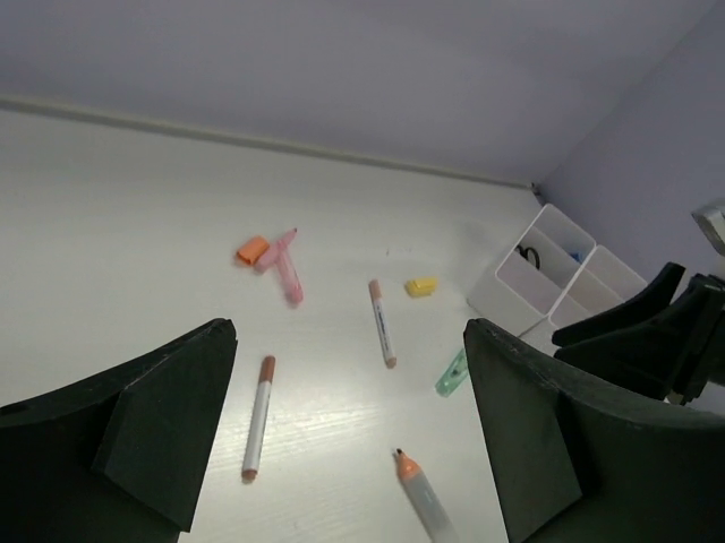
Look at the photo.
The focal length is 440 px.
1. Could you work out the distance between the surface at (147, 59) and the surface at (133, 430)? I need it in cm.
Going straight from the surface at (147, 59) to the surface at (133, 430) covers 60.1 centimetres.
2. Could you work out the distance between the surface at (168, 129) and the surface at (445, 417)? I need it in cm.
Going straight from the surface at (168, 129) to the surface at (445, 417) covers 52.9 centimetres.
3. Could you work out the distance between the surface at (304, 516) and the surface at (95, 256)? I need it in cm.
Going straight from the surface at (304, 516) to the surface at (95, 256) covers 32.8 centimetres.
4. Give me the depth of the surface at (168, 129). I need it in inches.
The surface at (168, 129) lies at roughly 24.0 inches from the camera.
